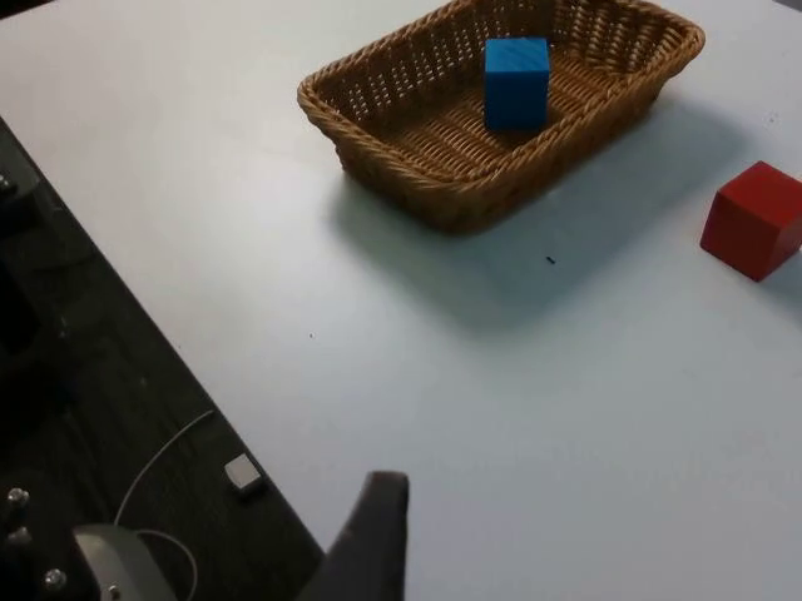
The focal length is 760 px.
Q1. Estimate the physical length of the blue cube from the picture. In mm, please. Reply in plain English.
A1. It comes to about 71 millimeters.

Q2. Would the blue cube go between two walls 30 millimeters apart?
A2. nope

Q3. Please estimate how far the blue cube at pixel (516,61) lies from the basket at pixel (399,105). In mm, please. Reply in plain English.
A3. roughly 110 millimeters

